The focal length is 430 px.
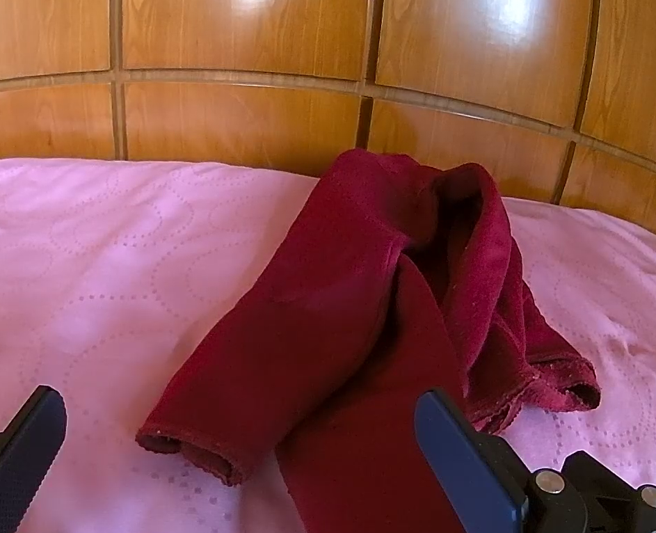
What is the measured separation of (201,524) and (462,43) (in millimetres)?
703

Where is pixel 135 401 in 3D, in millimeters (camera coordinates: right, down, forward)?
(-121, 88, 248)

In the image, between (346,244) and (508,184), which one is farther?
(508,184)

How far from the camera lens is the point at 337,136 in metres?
0.677

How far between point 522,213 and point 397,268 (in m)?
0.418

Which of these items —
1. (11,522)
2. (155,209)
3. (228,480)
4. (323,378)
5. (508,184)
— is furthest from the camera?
(508,184)

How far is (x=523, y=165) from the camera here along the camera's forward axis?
28.16 inches

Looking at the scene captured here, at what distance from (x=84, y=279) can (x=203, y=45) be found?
0.438 metres

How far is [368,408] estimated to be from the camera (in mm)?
230

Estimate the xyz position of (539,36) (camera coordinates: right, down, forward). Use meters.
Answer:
(0.378, -0.378, 0.594)

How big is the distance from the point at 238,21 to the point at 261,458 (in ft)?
1.978

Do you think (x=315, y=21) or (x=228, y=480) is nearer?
(x=228, y=480)

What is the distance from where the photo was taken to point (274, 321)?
0.288 meters

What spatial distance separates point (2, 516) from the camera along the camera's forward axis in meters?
0.057

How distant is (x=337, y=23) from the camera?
585 mm

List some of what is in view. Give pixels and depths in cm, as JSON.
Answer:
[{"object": "small dark red velvety garment", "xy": [388, 323], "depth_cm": 28.3}]

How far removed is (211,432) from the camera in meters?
0.202

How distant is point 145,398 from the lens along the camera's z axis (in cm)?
25.3
